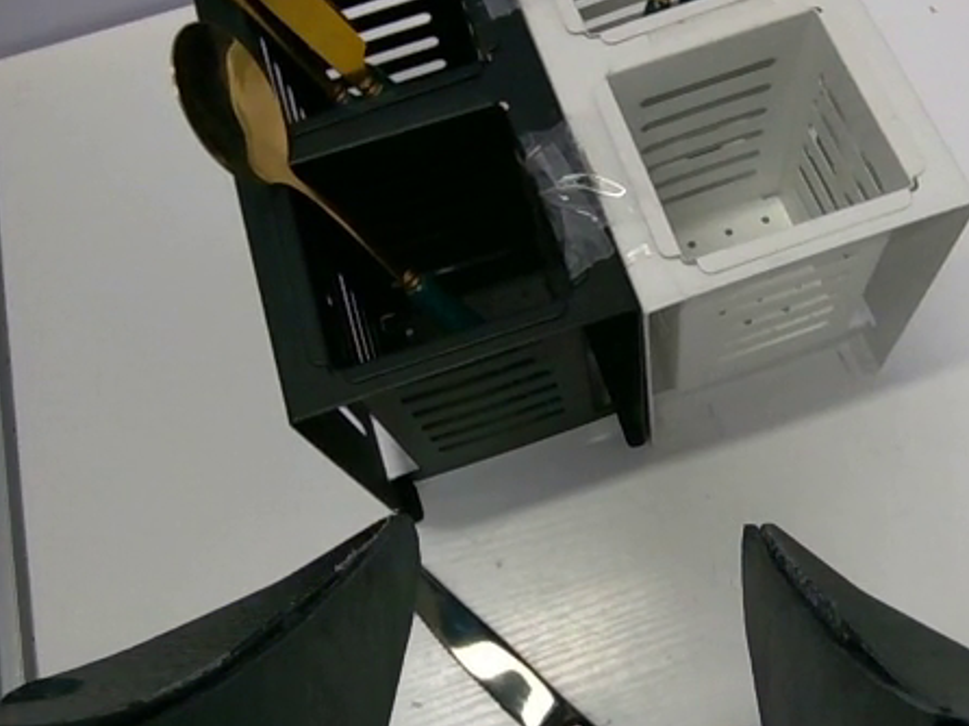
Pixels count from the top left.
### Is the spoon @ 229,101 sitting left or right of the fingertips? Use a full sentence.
To bring the tool in line with the spoon @ 229,101, nudge it left.

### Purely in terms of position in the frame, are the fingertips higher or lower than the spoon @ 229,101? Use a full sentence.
The fingertips are lower in the frame.

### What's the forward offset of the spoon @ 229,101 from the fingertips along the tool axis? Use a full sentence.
Along the tool axis, the spoon @ 229,101 sits beyond the tool tip by 14.0 cm.

